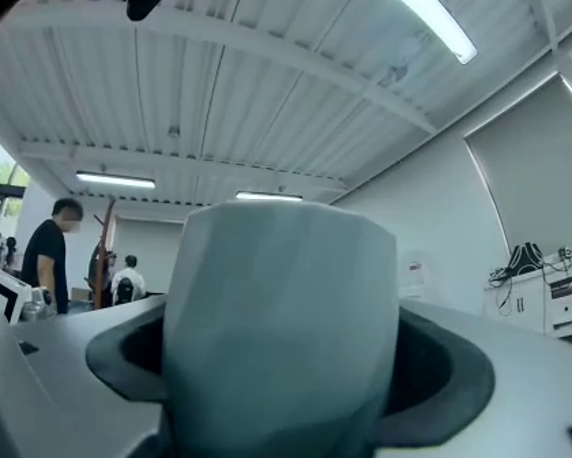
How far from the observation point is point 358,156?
345.6 centimetres

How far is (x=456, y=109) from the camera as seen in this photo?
216.1 centimetres

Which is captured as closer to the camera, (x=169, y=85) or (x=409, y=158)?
(x=169, y=85)

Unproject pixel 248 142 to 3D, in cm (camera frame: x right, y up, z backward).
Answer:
(-55.3, 126.5, -281.5)

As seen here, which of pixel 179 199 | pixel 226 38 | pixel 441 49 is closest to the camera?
pixel 226 38

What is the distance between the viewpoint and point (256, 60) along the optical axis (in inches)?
62.23

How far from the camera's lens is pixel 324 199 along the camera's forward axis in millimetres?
5144

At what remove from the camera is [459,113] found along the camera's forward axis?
214.3 cm

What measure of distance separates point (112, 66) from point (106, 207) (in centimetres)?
399.2

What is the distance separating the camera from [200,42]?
130.4 cm

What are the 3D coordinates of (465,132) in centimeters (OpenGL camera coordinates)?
(267.9, 129.3, -228.1)

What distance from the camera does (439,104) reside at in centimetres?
225.0

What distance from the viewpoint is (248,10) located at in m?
1.09

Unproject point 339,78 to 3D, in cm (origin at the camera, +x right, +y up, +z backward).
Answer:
(54.7, 144.6, -164.7)

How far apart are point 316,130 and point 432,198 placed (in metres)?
2.12

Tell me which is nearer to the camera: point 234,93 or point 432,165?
point 234,93

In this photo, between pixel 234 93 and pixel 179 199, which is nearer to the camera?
pixel 234 93

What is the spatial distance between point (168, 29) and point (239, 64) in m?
0.78

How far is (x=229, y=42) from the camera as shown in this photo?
1.19m

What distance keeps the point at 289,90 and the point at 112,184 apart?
4111mm

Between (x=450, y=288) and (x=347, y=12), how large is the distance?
3617mm

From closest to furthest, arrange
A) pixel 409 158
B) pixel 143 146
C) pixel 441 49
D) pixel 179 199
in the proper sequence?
pixel 441 49 → pixel 143 146 → pixel 409 158 → pixel 179 199

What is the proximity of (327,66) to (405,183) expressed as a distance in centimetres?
254.8
